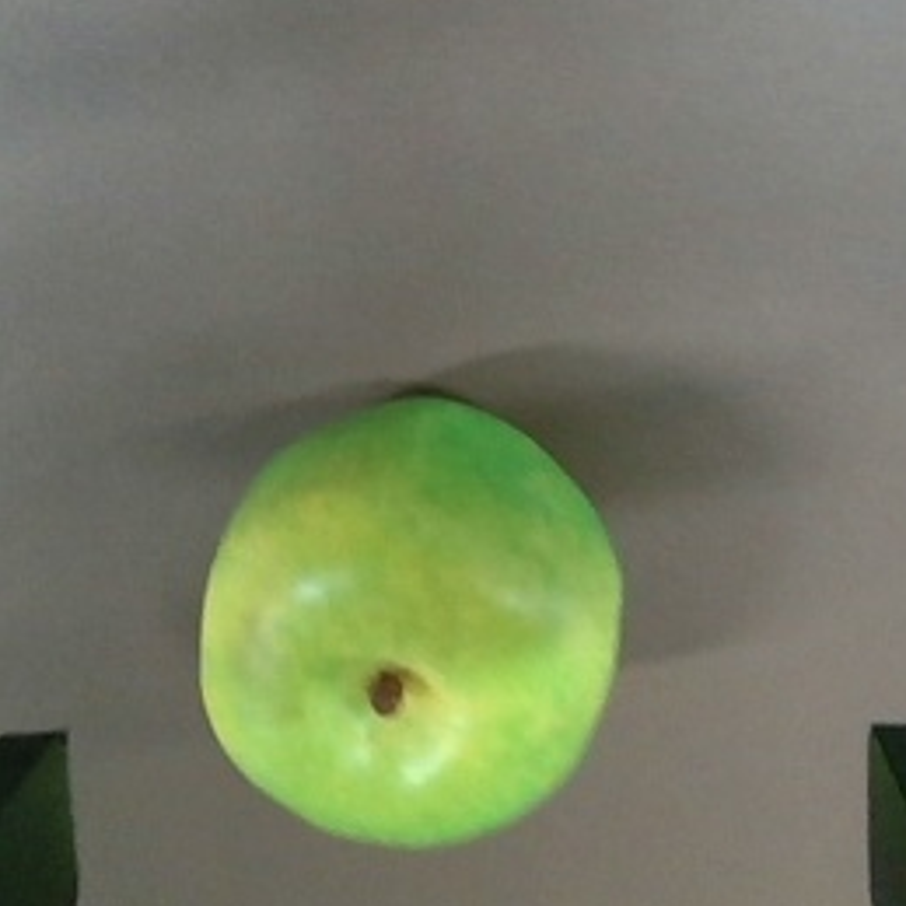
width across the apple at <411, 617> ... 7.5 centimetres
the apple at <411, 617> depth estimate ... 23.3 centimetres
